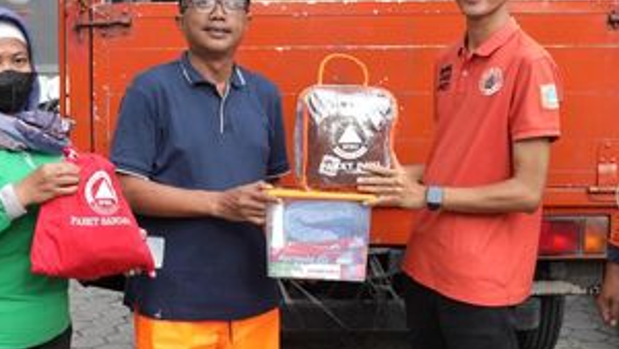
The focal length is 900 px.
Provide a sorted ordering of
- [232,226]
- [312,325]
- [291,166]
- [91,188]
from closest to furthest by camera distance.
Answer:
[91,188] → [232,226] → [291,166] → [312,325]

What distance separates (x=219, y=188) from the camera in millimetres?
2335

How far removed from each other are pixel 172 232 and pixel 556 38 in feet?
5.07

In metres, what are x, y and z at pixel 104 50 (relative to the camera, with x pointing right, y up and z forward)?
(-0.72, 0.44, 3.16)

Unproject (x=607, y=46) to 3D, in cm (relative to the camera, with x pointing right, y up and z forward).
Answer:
(101, 43, 312)

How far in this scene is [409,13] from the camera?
3.14 m

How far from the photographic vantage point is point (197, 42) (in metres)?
2.33

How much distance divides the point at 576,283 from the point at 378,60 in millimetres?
1061

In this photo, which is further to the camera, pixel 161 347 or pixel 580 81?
pixel 580 81

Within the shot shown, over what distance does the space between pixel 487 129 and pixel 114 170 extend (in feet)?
3.07

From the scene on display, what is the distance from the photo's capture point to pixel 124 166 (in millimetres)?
2285

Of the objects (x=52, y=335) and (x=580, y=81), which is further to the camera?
(x=580, y=81)

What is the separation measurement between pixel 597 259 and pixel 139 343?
5.49 feet

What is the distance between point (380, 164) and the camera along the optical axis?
2.24 m

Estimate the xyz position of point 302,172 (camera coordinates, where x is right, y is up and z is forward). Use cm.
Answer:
(-2, 0, 232)

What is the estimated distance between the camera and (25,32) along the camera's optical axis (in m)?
2.17

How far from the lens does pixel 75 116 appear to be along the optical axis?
322 centimetres

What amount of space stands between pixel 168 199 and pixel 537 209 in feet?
3.07

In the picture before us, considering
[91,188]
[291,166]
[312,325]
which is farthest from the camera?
[312,325]

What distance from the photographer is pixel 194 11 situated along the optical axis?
233 centimetres

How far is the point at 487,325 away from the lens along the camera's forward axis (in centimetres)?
232

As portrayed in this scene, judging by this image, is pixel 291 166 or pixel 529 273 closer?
pixel 529 273

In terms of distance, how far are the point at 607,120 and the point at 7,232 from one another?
2035 mm
